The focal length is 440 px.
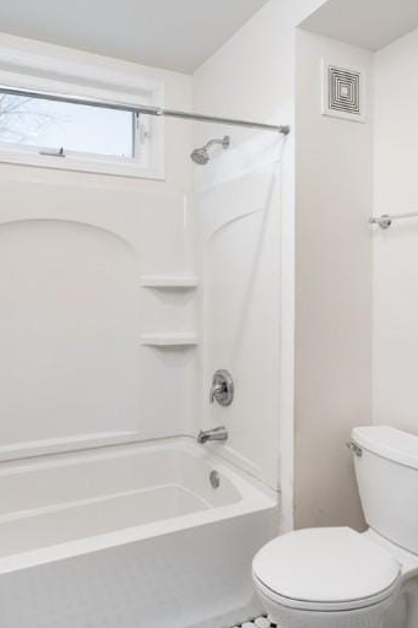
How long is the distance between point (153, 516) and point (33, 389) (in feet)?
2.89

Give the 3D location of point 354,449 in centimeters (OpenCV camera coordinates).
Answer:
(55, 51, 176)

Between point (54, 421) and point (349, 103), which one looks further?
point (54, 421)

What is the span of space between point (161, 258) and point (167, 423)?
0.91 m

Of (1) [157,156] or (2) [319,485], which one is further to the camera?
(1) [157,156]

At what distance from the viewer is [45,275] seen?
2120 millimetres

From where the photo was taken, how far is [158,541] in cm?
157

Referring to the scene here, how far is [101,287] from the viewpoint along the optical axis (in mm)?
2252

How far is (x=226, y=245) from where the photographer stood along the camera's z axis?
220 centimetres

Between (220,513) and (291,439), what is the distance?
39 centimetres

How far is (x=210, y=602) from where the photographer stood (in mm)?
1704

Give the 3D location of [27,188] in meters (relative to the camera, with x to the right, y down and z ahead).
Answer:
(-0.86, -0.59, 2.00)

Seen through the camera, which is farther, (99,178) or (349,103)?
(99,178)

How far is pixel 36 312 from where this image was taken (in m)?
2.11

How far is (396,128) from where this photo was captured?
1817 mm

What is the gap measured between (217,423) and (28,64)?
79.1 inches

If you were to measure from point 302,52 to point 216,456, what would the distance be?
1845mm

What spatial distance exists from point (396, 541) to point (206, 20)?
2200 mm

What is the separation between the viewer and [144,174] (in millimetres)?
2327

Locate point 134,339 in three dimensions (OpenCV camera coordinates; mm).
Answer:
(-406, 132, 2354)

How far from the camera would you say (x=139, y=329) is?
2362 mm
